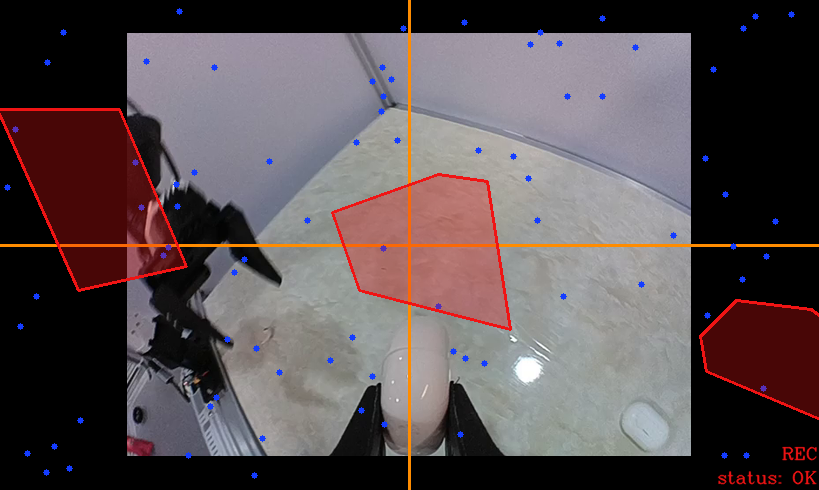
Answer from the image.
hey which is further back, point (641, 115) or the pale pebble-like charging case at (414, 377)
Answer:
Point (641, 115)
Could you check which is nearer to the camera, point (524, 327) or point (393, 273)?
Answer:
Point (524, 327)
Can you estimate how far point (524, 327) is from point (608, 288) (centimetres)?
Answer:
12.5 cm
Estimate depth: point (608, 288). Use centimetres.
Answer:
32.9 cm
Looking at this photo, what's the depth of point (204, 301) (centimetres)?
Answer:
61.6 cm
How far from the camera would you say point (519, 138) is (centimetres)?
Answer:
52.5 cm
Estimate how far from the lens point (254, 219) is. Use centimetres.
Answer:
68.4 cm
